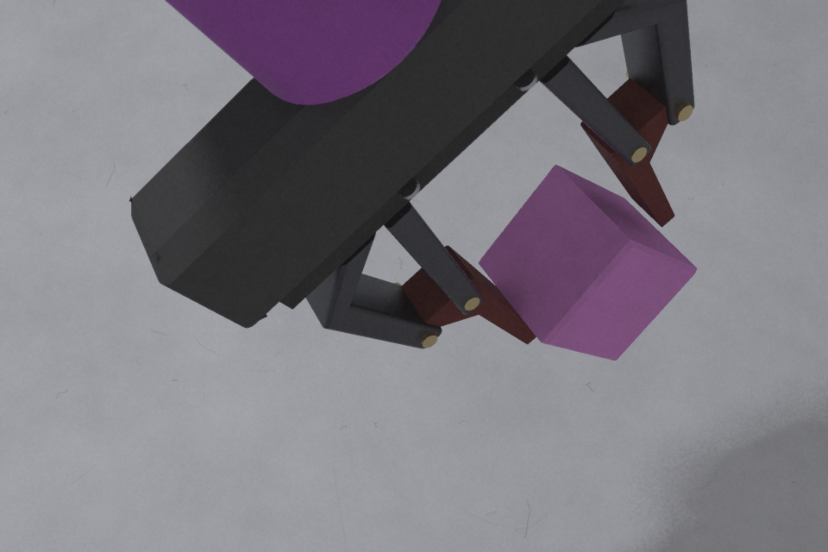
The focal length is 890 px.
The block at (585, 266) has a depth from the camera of 24 cm.
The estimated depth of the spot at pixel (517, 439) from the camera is 42 cm.
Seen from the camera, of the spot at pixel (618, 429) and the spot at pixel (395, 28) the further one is the spot at pixel (618, 429).
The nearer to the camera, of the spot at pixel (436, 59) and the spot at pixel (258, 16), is the spot at pixel (258, 16).
